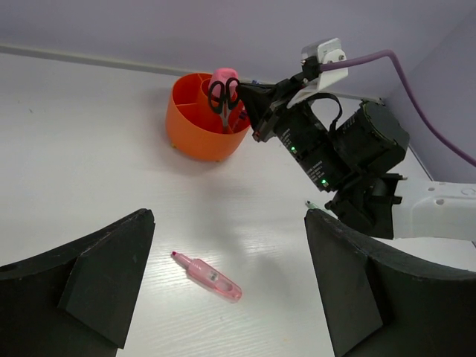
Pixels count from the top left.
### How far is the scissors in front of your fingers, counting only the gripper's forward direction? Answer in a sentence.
The forward distance from the fingertips along the tool axis to the scissors is 302 mm.

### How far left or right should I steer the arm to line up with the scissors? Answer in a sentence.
In the left-right direction, the scissors are displaced from the claw by 13 mm left.

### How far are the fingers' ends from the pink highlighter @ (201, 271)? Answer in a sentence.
From the end effector fingertips to the pink highlighter @ (201, 271) it is 293 mm.

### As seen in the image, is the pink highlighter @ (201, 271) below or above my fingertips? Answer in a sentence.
In the image, the pink highlighter @ (201, 271) is below the fingertips.

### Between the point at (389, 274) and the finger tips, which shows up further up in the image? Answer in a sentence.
In the image, the finger tips appear further up.

